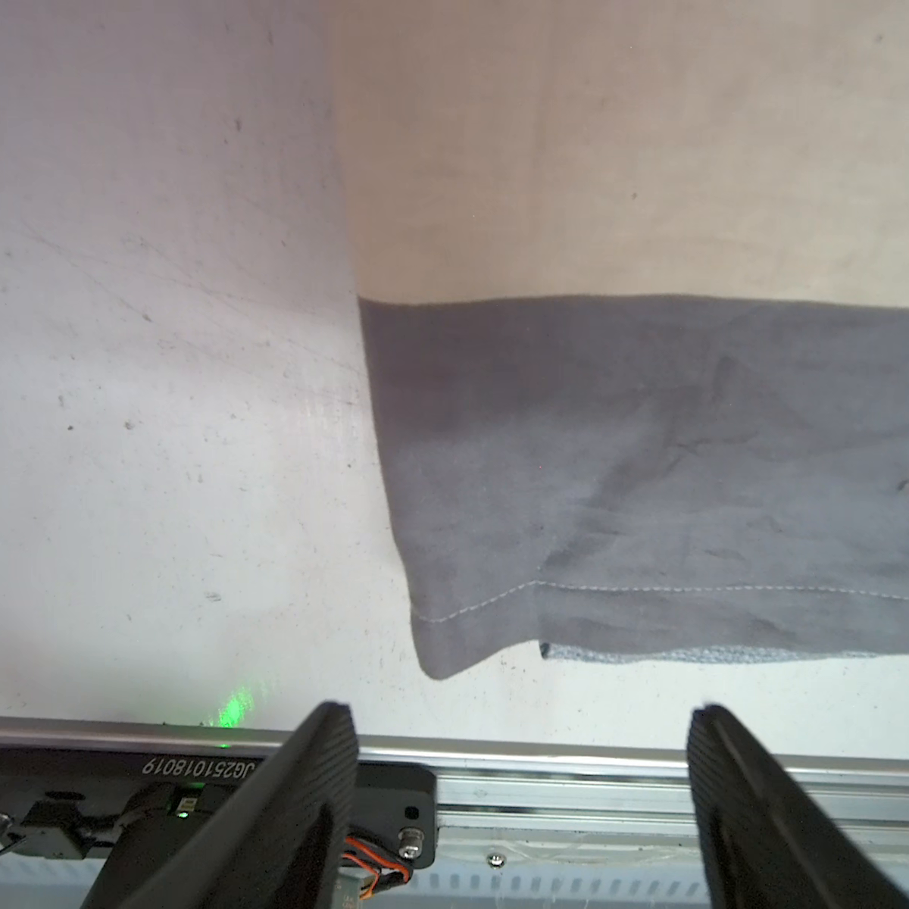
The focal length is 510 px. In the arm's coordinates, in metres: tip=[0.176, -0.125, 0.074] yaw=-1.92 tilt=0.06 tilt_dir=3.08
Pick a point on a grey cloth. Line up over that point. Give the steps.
Grey cloth: pixel (676, 475)
Going straight down, the gripper lands at: (514, 539)
Offset right in the image ≈ 0.041 m
Offset up in the image ≈ 0.022 m
Image right, in the arm's axes = (cos(yaw), sin(yaw)) = (cos(-1.92), sin(-1.92)) = (-0.342, -0.940)
Image up, in the arm's axes = (-sin(yaw), cos(yaw)) = (0.940, -0.342)
Move = offset right × image right + offset up × image up = 0.041 × (-0.342, -0.940) + 0.022 × (0.940, -0.342) = (0.007, -0.046) m
Goal = tip + move = (0.176, -0.125) + (0.007, -0.046) = (0.183, -0.171) m
Distance to move = √(0.007² + (-0.046)²) = 0.047 m
Already lined up (within 0.02 m)? 0.047 ≥ 0.02, so no
